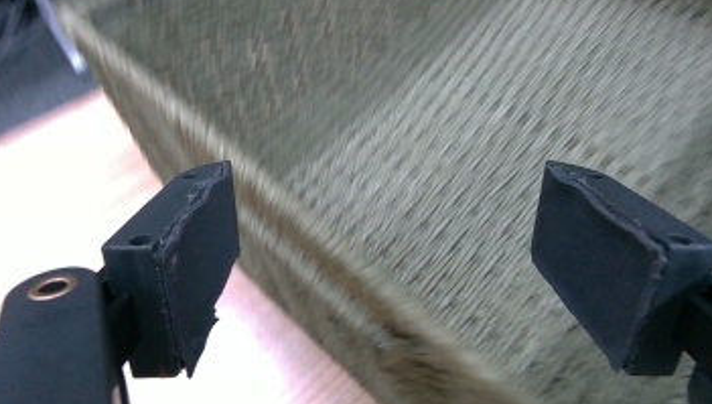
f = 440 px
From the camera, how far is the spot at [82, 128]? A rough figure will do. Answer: 0.31 metres
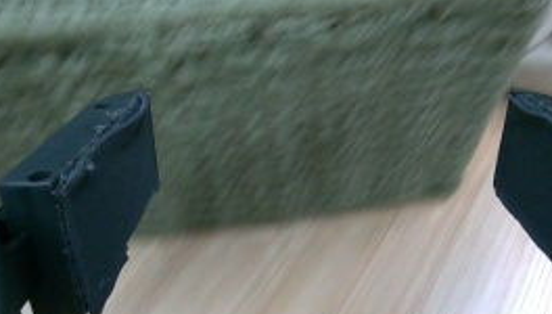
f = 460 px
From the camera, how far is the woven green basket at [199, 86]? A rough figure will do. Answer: 0.15 metres
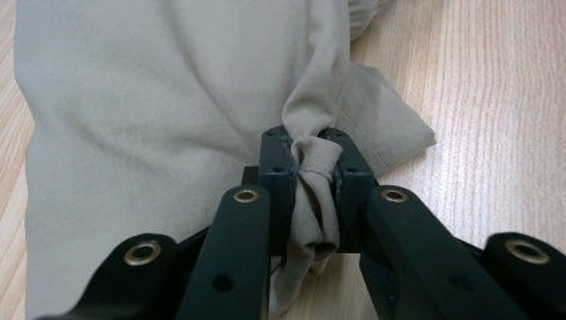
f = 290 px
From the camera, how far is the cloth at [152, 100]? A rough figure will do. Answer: 0.13 metres
